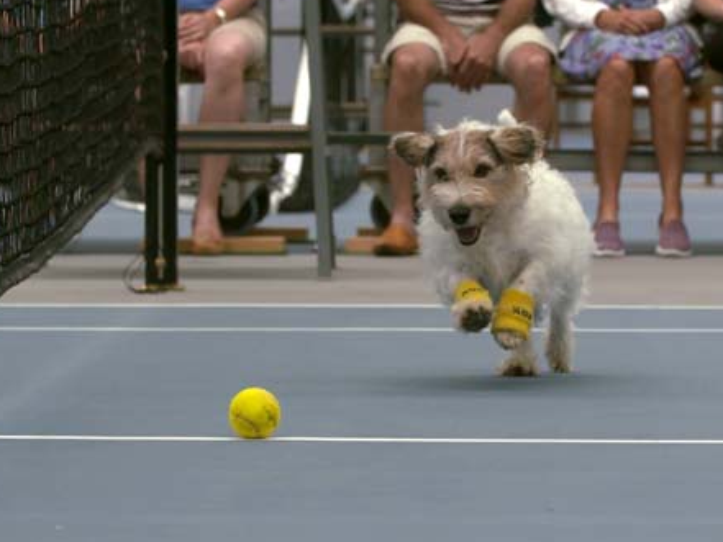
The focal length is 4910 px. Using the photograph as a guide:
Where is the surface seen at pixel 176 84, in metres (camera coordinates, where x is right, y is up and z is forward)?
(-0.66, 0.66, 17.39)

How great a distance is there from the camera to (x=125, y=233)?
2589cm

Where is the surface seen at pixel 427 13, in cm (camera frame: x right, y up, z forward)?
(28, 108, 2066)

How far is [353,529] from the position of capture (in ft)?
25.1

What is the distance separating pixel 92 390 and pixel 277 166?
482 inches

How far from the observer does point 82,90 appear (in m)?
14.3

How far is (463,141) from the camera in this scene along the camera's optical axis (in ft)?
40.0

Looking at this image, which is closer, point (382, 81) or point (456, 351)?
point (456, 351)

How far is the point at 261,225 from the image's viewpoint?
2673 centimetres

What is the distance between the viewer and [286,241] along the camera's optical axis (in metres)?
23.1

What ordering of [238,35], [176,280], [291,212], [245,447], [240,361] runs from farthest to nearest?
[291,212], [238,35], [176,280], [240,361], [245,447]

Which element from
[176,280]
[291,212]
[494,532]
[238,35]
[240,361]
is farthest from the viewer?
[291,212]

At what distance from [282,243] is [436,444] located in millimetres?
12061

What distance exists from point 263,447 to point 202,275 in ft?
31.2

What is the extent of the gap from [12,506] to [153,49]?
29.2 ft

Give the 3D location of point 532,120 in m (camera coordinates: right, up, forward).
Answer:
(0.72, 0.63, 20.62)

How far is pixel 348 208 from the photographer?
31.6 metres

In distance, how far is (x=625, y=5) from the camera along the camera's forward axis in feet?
70.1

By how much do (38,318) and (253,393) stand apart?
19.1ft

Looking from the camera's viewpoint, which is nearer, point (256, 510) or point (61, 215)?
point (256, 510)

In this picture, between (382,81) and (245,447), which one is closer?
(245,447)

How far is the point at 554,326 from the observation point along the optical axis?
12804 millimetres

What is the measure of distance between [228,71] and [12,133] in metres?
8.68
